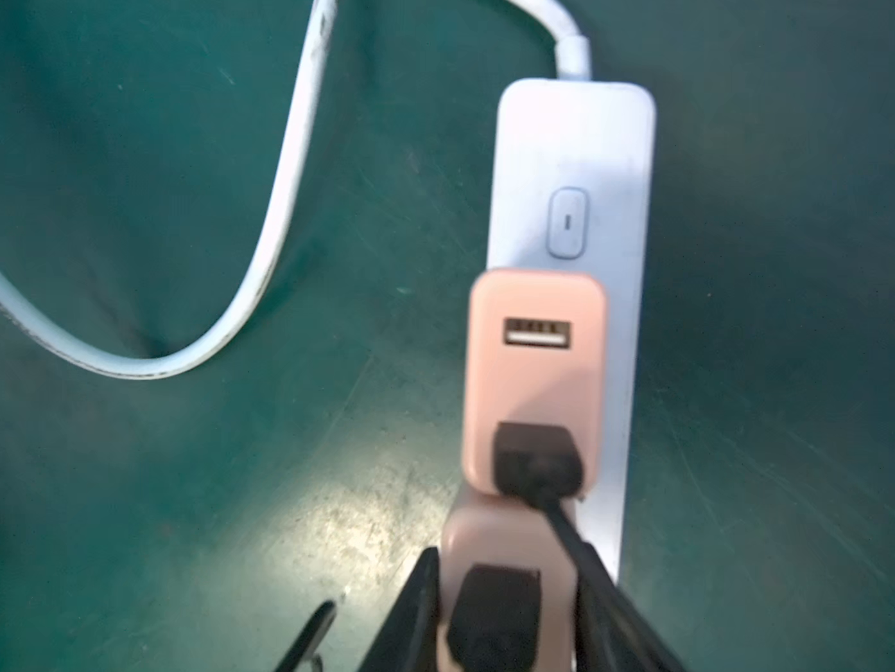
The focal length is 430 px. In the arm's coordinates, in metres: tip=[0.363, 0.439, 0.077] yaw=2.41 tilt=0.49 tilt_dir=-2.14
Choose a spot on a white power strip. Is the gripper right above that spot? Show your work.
White power strip: pixel (573, 169)
Spot straight below the gripper: (520, 582)
Error right in the image ≈ 0.013 m
Error up in the image ≈ 0.093 m
Image right, in the arm's axes = (cos(yaw), sin(yaw)) = (cos(2.41), sin(2.41)) = (-0.744, 0.668)
Image up, in the arm's axes = (-sin(yaw), cos(yaw)) = (-0.668, -0.744)
Move = error right × image right + error up × image up = 0.013 × (-0.744, 0.668) + 0.093 × (-0.668, -0.744) = (-0.072, -0.061) m
Goal = tip + move = (0.363, 0.439) + (-0.072, -0.061) = (0.291, 0.378) m
Length of the move = √((-0.072)² + (-0.061)²) = 0.094 m
Lined up (within 0.02 m)? 0.094 ≥ 0.02, so no
